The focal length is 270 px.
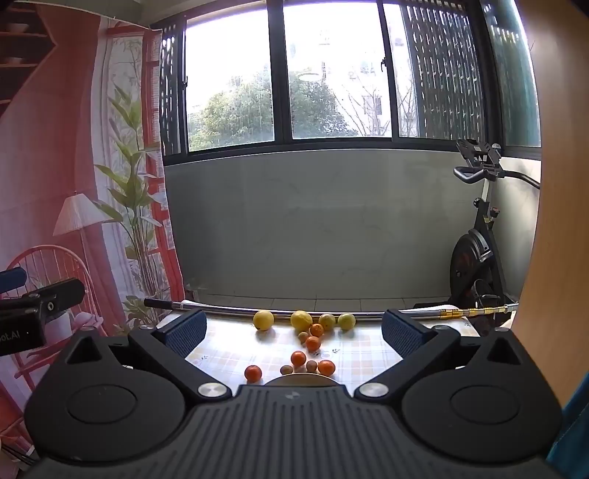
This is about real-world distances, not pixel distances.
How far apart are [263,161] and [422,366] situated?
1.684m

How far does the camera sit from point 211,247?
187.4cm

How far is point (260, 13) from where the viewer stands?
146.5 centimetres

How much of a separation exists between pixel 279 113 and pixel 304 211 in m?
0.680

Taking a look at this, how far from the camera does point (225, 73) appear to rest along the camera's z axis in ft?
5.444

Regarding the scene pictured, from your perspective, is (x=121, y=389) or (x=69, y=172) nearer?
(x=121, y=389)

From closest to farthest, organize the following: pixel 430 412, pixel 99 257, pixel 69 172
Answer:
pixel 430 412
pixel 69 172
pixel 99 257

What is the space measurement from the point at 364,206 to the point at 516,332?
124.0 cm

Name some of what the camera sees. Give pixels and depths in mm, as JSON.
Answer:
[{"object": "metal pole", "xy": [236, 309], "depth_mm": 810}, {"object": "table", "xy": [367, 354], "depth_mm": 603}]

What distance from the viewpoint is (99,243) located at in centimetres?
85.2

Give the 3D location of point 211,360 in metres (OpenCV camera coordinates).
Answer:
(-0.201, 0.285, 0.611)

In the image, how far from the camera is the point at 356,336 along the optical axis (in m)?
0.678

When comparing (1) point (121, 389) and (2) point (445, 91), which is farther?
(2) point (445, 91)

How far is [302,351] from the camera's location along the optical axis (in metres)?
0.639

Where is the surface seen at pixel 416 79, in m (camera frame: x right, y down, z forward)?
(0.828, -1.101, 1.469)

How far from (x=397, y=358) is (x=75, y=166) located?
1152 millimetres

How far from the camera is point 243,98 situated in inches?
66.84

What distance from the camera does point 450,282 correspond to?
4.873 feet
